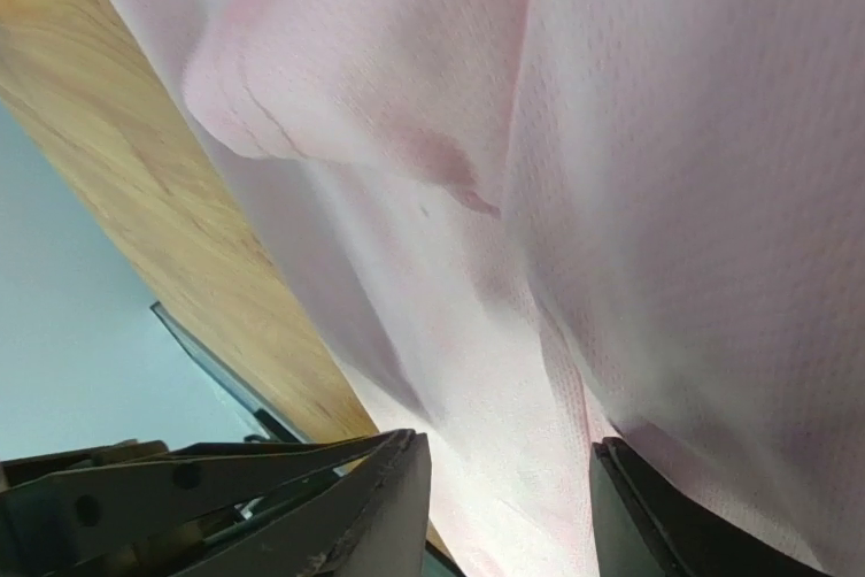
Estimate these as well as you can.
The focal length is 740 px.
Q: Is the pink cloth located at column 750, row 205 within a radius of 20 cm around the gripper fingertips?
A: Yes.
